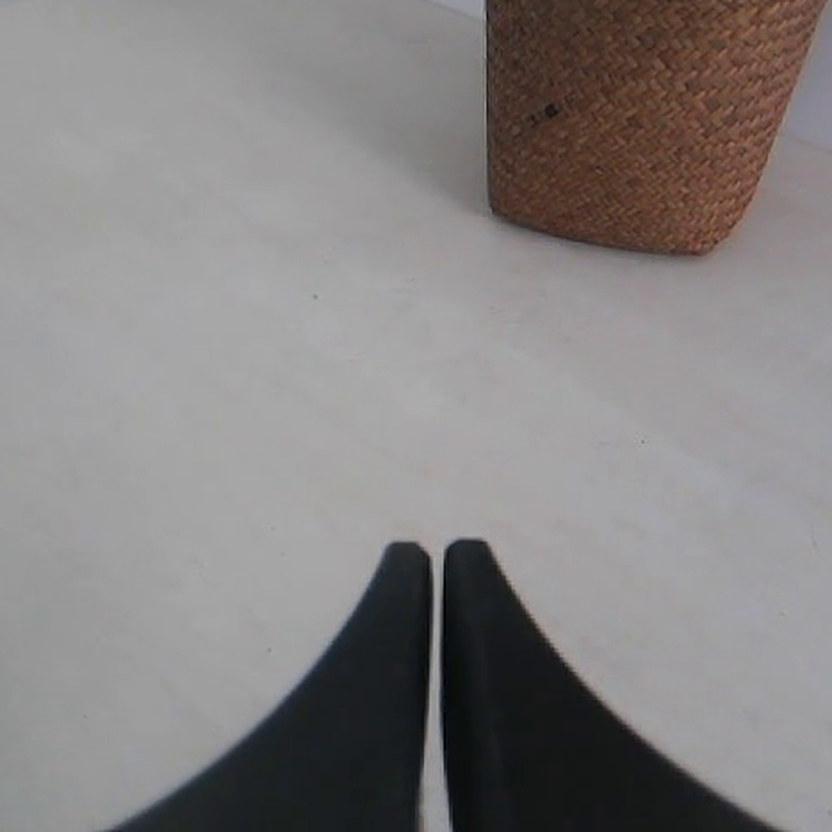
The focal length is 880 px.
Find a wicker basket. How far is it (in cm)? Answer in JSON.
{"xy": [645, 100], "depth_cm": 49.1}
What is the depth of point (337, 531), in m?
0.425
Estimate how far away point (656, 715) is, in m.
0.360
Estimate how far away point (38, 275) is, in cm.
56.9
